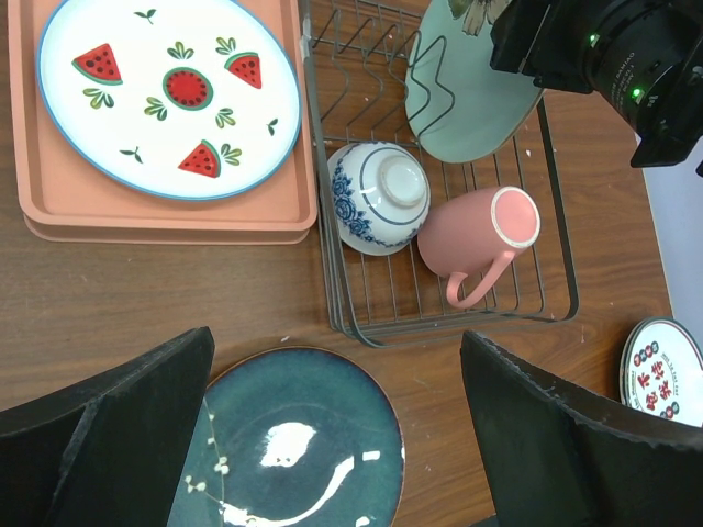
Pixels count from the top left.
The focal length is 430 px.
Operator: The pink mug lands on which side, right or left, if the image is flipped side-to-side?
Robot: left
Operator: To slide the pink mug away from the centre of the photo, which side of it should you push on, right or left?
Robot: left
